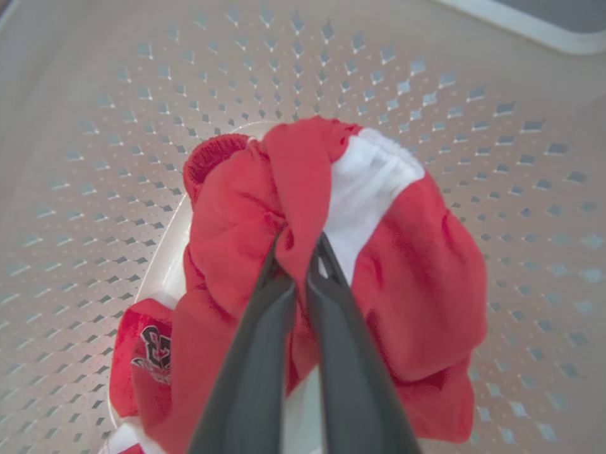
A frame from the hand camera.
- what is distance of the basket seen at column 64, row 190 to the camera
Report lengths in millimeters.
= 140
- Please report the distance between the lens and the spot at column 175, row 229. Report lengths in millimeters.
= 218
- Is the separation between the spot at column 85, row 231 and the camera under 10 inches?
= yes
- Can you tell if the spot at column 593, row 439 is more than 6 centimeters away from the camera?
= yes
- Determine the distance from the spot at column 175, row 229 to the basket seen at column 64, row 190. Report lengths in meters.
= 0.083
